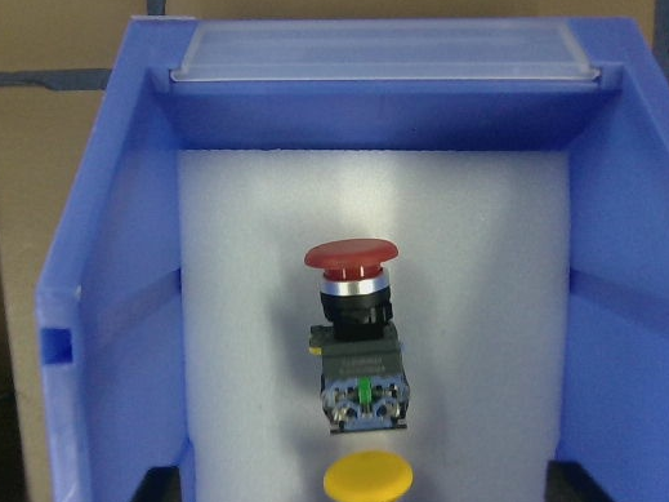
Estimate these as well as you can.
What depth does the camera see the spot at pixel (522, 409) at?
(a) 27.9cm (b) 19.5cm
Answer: (a)
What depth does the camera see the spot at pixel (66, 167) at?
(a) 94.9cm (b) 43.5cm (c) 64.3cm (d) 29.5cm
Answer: (d)
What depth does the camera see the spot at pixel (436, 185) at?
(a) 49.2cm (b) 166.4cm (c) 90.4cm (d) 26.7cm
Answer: (d)
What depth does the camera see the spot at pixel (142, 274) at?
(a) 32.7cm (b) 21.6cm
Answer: (b)
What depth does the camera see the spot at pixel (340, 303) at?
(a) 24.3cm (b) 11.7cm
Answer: (a)
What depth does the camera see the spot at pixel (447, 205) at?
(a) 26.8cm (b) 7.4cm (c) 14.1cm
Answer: (a)
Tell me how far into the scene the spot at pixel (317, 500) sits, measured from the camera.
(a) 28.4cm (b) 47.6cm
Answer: (a)
